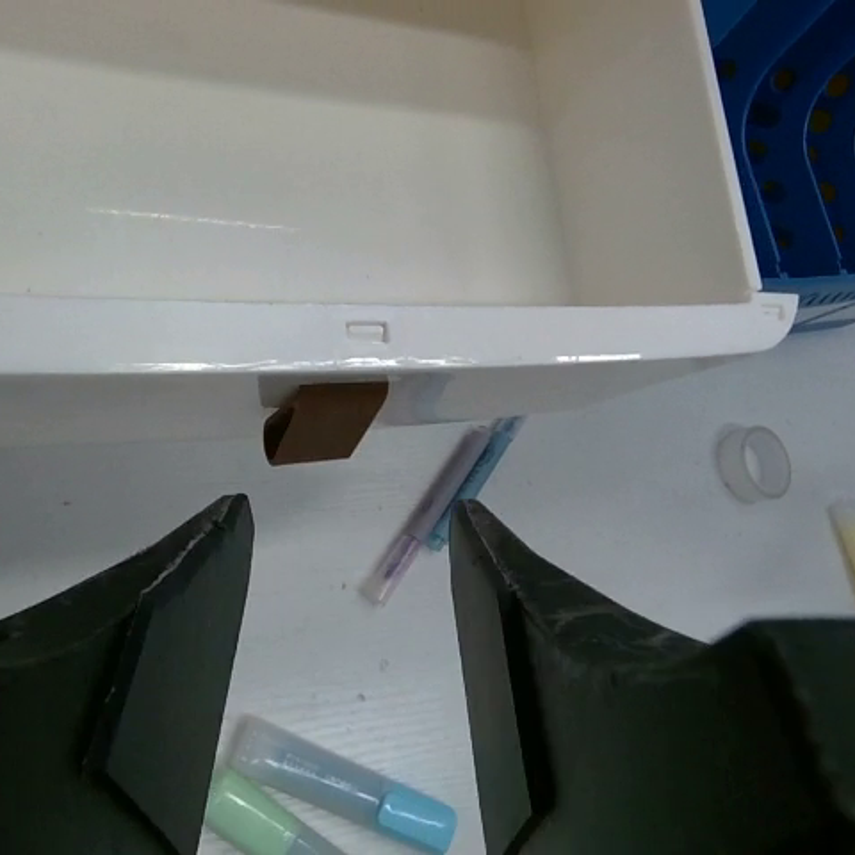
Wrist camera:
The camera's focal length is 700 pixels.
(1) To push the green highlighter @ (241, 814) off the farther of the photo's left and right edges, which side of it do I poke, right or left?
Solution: Left
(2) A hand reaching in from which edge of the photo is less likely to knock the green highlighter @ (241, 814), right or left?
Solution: Right
